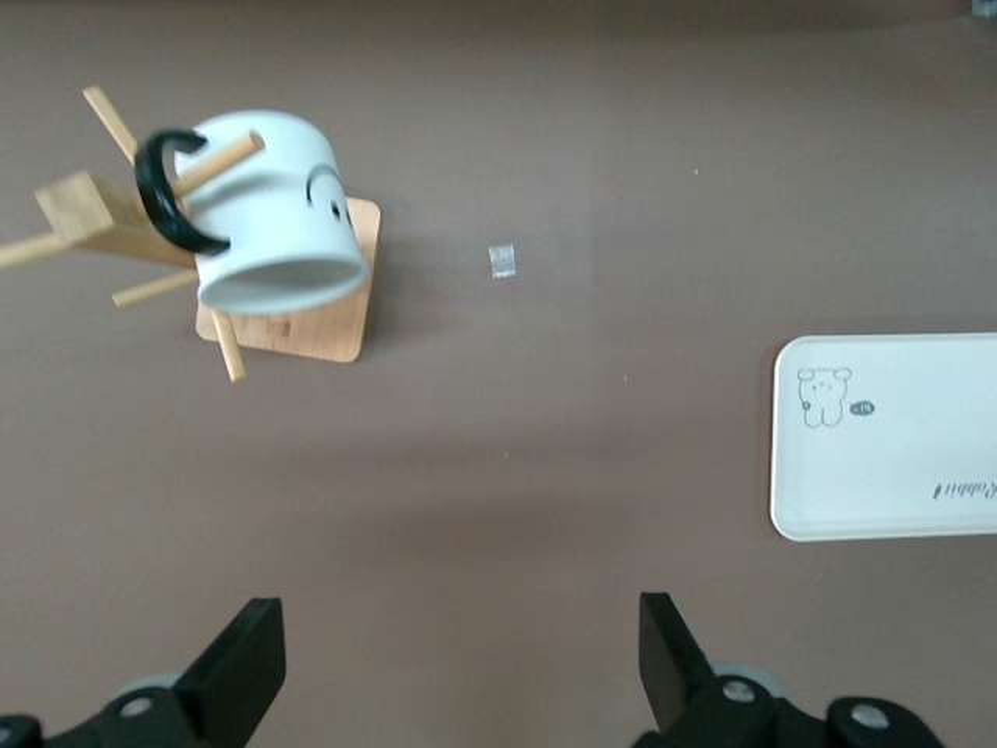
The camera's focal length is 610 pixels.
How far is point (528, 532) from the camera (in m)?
0.633
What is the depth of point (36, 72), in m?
0.565
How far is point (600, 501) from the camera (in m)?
0.634
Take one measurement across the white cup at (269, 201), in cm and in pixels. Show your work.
Real size ≈ 11.5 cm
Opposite edges: (253, 110), (288, 310)
Apparent size = √((288 - 253)² + (310 - 110)²) = 203 px
